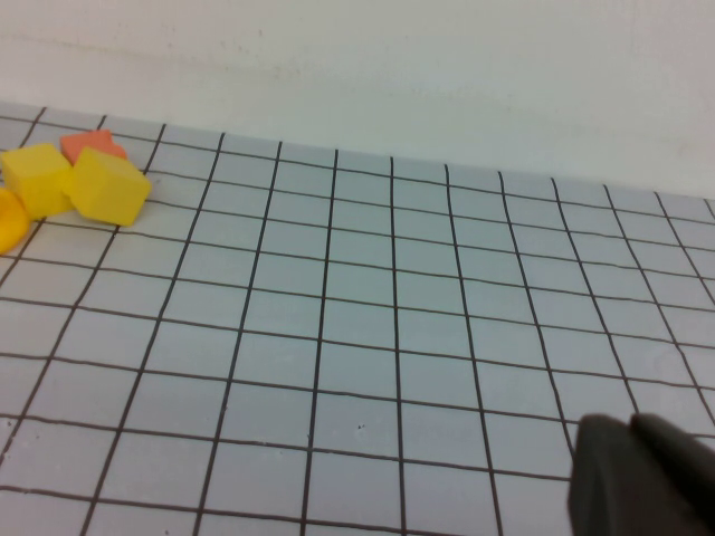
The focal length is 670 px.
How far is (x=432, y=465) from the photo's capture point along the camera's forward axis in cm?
39.5

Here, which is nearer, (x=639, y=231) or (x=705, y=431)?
(x=705, y=431)

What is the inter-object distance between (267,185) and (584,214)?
0.961ft

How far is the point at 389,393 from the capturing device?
0.43 metres

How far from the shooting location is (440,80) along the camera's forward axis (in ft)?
1.95

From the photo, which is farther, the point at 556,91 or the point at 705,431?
the point at 556,91

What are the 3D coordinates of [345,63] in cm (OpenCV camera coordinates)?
(-0.2, -18.4, 58.3)

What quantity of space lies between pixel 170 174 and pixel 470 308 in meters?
0.27

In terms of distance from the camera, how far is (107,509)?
1.126 ft

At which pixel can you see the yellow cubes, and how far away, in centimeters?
[107, 185], 47.7 centimeters

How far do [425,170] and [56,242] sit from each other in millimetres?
329

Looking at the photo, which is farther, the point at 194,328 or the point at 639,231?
the point at 639,231

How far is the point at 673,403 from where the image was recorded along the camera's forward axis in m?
0.47

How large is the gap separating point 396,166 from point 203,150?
177 mm

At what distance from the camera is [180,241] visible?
0.50 meters

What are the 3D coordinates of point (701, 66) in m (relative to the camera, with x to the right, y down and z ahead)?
(0.305, -0.181, 0.585)

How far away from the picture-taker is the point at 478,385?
0.45 metres

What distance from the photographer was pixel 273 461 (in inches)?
14.91
